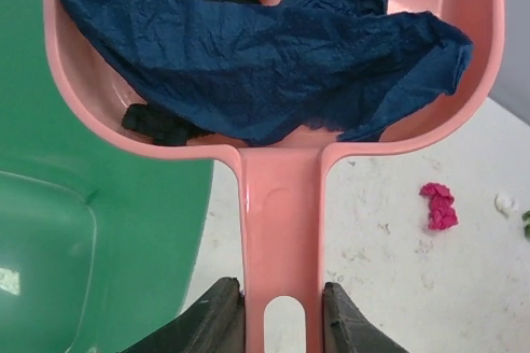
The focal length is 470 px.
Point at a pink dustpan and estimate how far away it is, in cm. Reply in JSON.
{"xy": [279, 170], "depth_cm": 13.1}
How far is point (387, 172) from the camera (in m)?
0.643
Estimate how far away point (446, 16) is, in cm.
15.1
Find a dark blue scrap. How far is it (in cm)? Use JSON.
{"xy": [257, 70], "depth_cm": 13.4}
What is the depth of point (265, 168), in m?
0.130
